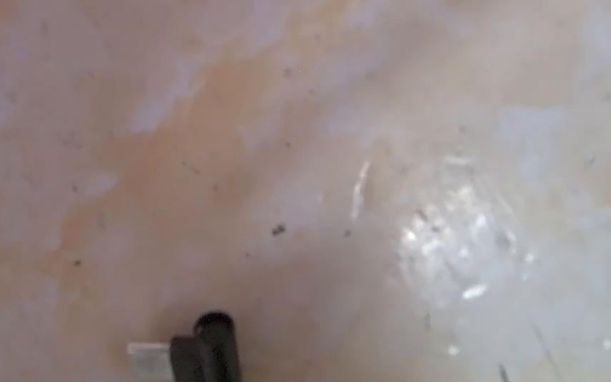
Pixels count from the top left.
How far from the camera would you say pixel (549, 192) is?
around 0.086 meters
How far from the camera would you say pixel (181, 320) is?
around 0.088 meters
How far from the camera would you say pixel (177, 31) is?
around 0.075 meters
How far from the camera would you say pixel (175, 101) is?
around 0.078 meters
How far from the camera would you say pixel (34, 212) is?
around 0.081 meters
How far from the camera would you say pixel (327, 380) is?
around 0.093 meters
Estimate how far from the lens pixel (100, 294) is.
around 0.086 meters
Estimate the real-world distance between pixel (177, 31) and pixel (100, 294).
around 0.047 meters
